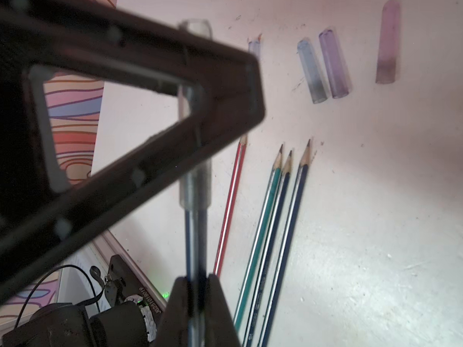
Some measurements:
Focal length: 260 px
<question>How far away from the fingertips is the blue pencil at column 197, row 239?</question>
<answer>about 25 millimetres</answer>
